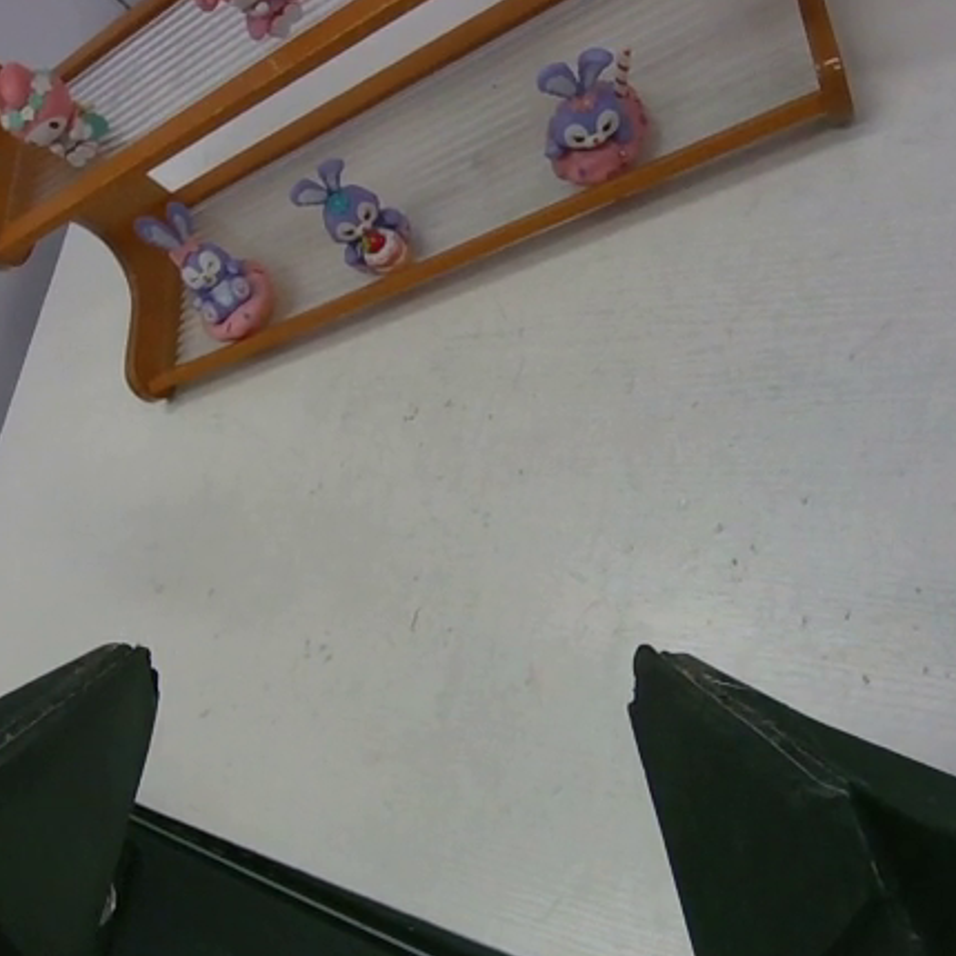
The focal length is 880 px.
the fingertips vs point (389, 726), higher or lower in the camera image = Higher.
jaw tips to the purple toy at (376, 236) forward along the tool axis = 39 cm.
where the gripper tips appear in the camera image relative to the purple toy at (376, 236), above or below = Below.
